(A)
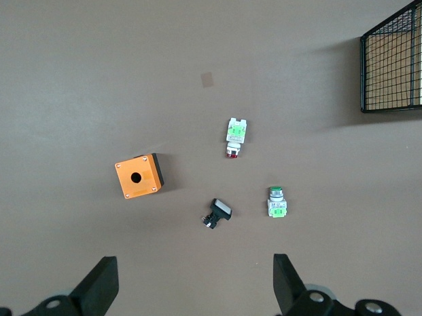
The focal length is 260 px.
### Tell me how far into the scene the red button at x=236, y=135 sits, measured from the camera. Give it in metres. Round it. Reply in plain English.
0.55m or so.

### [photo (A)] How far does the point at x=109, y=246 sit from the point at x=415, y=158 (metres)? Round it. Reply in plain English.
Around 0.72m.

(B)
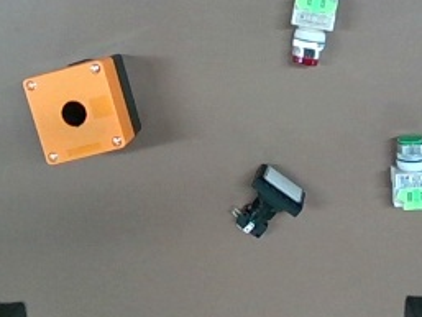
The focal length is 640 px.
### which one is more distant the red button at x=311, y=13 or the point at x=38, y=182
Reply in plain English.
The point at x=38, y=182.

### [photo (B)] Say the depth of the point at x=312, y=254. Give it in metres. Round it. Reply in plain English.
About 0.62m from the camera.

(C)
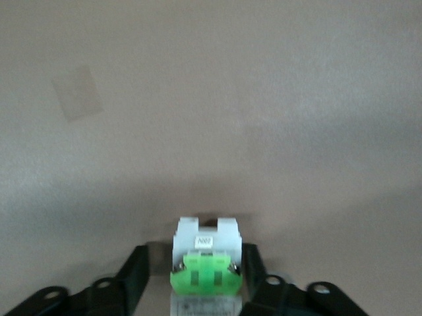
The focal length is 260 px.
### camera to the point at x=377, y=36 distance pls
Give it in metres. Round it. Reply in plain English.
Depth: 0.16m.

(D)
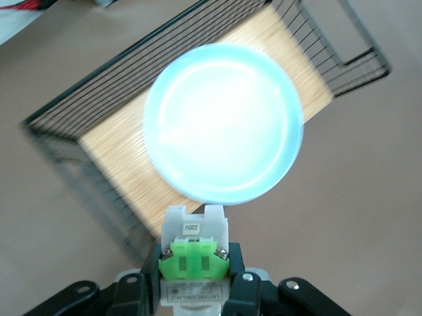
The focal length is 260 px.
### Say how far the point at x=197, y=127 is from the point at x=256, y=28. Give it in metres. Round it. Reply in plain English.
That's roughly 0.16m.

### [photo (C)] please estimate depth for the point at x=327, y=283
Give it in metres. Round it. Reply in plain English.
Estimated at 0.11m.

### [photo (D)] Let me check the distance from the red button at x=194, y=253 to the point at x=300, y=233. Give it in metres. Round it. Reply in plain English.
Somewhere around 0.43m.

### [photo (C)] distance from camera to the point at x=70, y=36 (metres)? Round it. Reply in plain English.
Roughly 0.15m from the viewpoint.

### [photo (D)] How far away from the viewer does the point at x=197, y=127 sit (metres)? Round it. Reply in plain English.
About 0.31m from the camera.

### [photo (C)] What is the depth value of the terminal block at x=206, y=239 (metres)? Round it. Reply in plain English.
Roughly 0.14m from the viewpoint.

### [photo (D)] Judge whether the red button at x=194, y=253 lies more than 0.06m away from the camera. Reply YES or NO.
YES

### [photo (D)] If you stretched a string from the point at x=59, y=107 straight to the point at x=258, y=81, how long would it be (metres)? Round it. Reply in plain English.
roughly 0.23m

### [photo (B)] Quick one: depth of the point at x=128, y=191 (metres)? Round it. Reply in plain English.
Its depth is about 0.63m.

